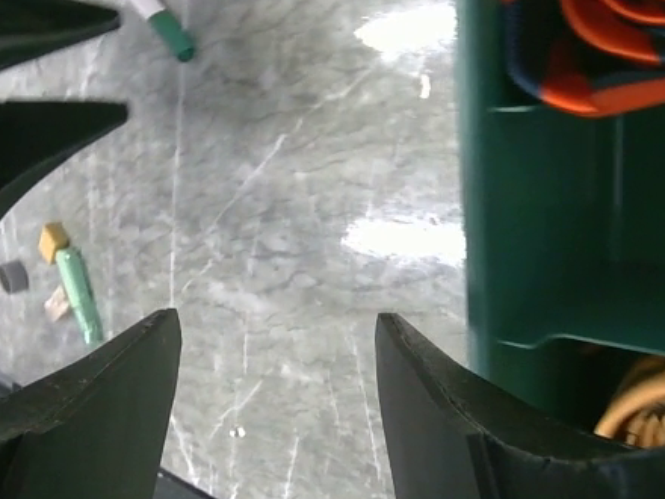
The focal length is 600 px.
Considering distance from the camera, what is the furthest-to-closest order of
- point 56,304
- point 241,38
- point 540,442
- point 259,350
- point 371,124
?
point 56,304 > point 259,350 > point 241,38 > point 371,124 > point 540,442

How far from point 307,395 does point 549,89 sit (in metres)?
0.247

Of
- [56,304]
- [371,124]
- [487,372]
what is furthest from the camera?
[56,304]

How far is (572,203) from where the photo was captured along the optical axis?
18.5 cm

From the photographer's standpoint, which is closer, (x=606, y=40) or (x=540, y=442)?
(x=540, y=442)

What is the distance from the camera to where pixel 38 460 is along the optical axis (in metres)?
0.068

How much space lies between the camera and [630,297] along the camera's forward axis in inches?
7.03

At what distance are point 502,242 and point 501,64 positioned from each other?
0.142ft

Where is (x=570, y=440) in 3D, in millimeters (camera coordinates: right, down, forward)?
(28, 22, 71)

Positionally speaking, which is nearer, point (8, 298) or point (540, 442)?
point (540, 442)

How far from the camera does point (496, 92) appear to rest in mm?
141

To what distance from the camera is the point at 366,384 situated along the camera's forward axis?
0.307 m

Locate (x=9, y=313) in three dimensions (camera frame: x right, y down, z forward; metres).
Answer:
(-0.364, 0.073, 0.646)

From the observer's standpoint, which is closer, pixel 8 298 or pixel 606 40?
pixel 606 40

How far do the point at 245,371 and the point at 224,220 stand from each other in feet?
0.323

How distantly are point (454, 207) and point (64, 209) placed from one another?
0.360 meters

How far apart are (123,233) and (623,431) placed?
357 millimetres

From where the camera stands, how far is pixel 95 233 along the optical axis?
0.455m

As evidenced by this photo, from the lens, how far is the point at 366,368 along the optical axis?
304 millimetres

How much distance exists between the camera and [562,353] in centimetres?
18.8

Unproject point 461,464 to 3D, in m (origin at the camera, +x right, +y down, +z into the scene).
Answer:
(0.015, 0.025, 0.070)

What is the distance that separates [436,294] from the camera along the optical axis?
0.864ft

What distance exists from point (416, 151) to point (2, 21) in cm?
19.4
